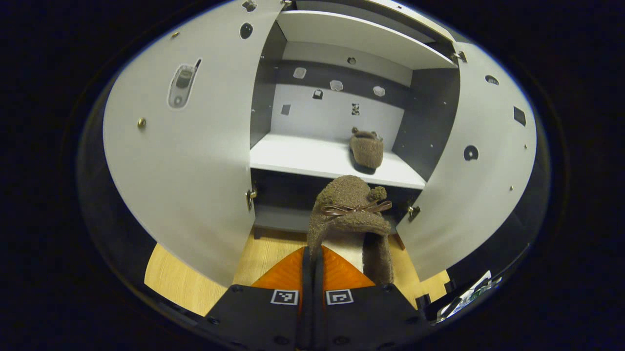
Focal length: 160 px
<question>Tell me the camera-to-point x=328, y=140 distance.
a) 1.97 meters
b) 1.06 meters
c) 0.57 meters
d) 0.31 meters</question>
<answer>c) 0.57 meters</answer>
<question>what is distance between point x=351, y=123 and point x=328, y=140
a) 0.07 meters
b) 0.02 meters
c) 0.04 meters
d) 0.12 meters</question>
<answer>d) 0.12 meters</answer>
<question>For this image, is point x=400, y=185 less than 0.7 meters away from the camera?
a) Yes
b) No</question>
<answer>a) Yes</answer>
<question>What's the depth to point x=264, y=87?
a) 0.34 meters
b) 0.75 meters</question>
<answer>a) 0.34 meters</answer>
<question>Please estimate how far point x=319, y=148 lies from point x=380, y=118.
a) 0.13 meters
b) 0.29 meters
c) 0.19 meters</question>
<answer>b) 0.29 meters</answer>
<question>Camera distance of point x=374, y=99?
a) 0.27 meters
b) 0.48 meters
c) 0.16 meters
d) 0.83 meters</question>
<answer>b) 0.48 meters</answer>
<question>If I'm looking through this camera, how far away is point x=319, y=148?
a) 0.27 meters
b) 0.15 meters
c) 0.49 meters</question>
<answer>c) 0.49 meters</answer>
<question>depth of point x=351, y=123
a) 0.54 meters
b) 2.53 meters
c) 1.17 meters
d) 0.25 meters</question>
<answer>a) 0.54 meters</answer>
